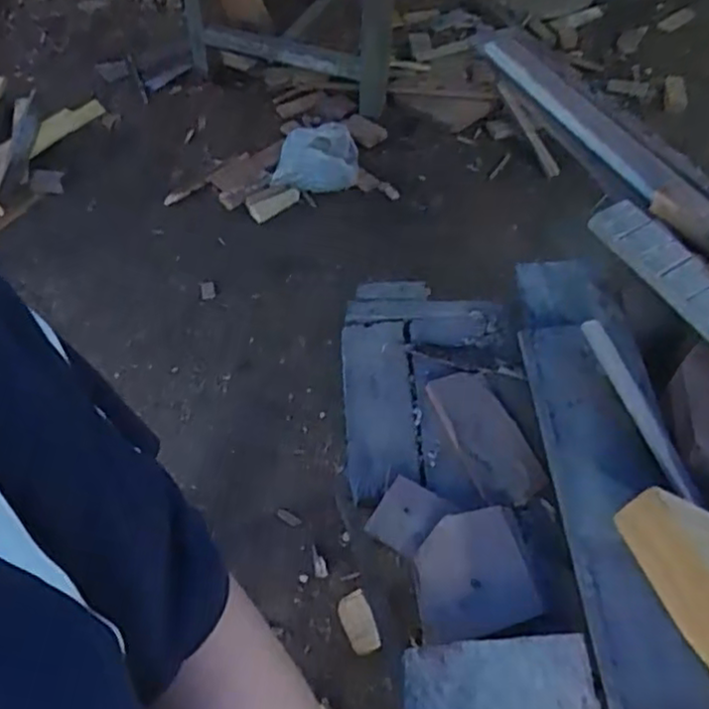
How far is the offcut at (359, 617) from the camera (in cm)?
106.3
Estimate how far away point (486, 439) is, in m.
0.586
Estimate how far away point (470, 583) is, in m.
0.502
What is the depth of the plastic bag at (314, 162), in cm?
169.3
